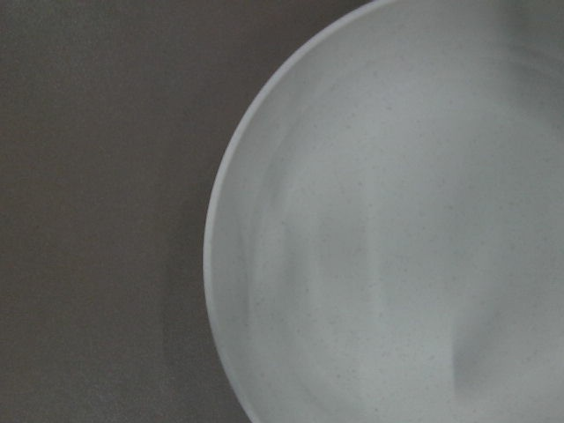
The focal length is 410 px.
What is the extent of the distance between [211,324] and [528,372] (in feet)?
0.427

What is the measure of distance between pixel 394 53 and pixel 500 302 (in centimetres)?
11.0

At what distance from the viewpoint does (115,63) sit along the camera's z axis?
17.8cm

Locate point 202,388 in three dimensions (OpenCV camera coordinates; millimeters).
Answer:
(-34, 75, 176)

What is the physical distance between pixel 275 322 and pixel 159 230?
0.063 m

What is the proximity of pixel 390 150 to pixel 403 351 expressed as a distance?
83 mm

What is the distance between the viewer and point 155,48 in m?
0.177

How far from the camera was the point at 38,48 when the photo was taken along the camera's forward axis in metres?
0.179

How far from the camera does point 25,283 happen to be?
0.180 meters

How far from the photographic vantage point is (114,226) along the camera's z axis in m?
0.178

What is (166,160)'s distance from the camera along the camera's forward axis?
0.177 meters

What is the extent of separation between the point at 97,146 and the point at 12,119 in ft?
0.132

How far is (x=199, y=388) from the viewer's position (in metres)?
0.176

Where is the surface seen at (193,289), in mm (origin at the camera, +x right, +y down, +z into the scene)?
(-38, 33, 177)

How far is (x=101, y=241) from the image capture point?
178 millimetres

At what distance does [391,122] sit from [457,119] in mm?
27

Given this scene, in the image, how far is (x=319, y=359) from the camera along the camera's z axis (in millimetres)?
167

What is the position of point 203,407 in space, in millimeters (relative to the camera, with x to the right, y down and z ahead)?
(-34, 83, 176)
